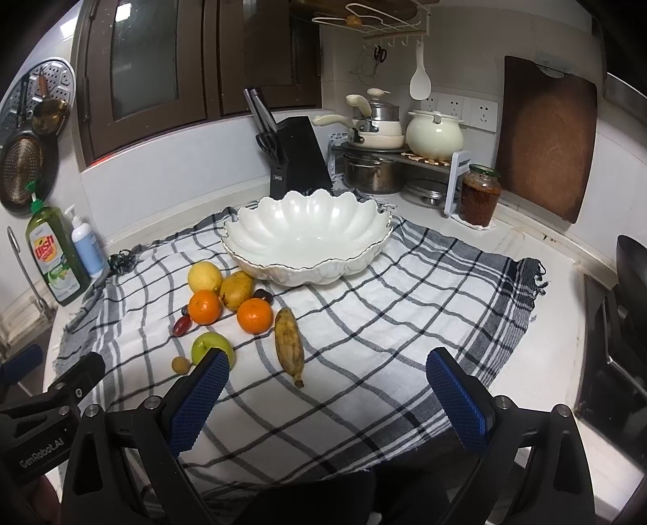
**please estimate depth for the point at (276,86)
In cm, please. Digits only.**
60.0

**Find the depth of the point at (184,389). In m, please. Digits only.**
0.072

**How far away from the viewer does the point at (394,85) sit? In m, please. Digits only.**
0.628

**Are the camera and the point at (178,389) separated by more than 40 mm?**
Yep

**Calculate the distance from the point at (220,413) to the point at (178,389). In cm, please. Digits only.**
18.4

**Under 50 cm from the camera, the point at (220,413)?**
Yep

